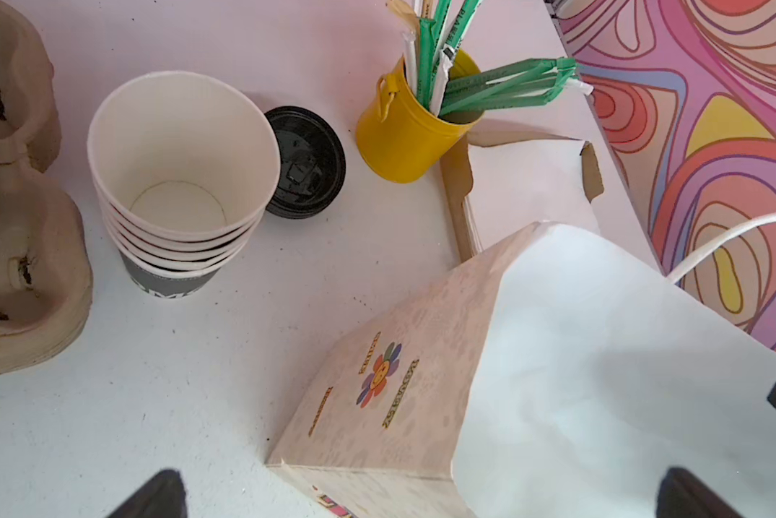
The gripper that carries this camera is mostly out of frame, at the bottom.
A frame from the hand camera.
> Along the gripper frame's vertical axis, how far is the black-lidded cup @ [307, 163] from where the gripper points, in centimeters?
6.8 centimeters down
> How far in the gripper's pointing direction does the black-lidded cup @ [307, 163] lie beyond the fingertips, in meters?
0.366 meters
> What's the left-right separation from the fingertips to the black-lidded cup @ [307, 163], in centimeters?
10.4 centimeters left
